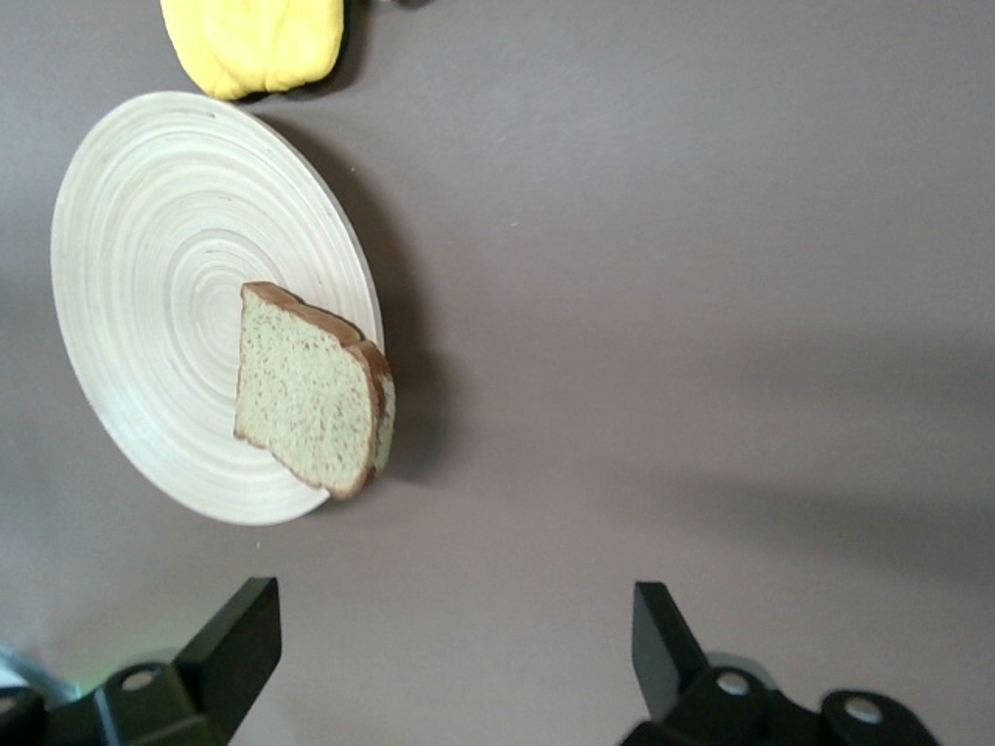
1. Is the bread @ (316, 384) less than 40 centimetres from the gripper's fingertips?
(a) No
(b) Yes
b
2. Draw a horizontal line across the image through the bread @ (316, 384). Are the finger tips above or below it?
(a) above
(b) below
b
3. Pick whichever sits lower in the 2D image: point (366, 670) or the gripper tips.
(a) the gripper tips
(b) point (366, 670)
b
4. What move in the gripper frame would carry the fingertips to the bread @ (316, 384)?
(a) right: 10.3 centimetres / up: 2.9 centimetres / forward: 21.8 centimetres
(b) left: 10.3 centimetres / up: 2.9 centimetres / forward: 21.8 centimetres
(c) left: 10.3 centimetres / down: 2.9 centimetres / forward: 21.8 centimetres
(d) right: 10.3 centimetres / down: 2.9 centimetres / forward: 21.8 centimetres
b
